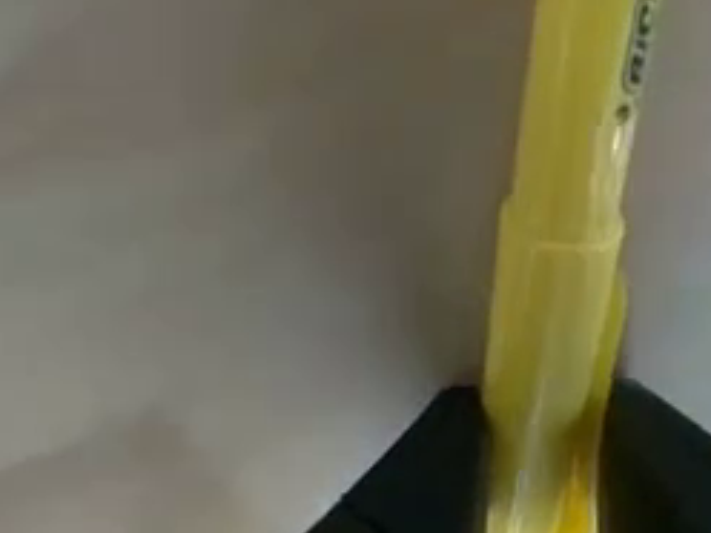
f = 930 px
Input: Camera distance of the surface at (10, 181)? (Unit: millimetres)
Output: 93 millimetres
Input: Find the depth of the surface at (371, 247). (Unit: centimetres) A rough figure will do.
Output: 10 centimetres
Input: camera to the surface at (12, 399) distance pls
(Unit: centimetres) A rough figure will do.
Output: 11 centimetres
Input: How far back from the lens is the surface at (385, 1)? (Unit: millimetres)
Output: 84 millimetres
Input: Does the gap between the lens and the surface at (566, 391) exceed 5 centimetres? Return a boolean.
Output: true
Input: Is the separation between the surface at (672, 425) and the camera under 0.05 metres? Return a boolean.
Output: false
